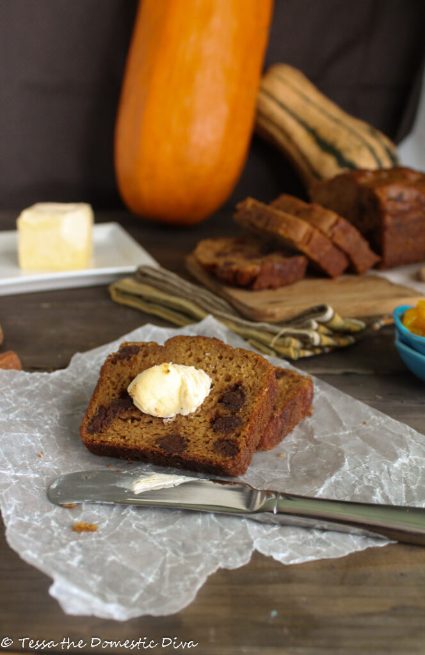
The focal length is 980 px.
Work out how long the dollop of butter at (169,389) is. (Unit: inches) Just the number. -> 1.8
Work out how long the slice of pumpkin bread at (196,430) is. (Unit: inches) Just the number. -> 4.3
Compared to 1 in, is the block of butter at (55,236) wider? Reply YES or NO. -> YES.
